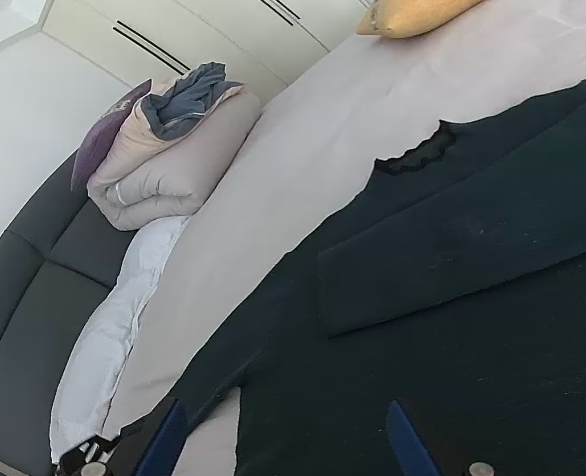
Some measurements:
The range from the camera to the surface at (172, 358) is 64.5 cm.
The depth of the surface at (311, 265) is 41.9 cm.
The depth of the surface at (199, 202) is 126.6 cm.
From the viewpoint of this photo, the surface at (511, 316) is 19.6 cm away.
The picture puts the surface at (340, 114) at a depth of 72.8 cm.
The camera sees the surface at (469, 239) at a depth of 26.2 cm.
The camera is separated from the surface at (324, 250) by 41.1 cm.
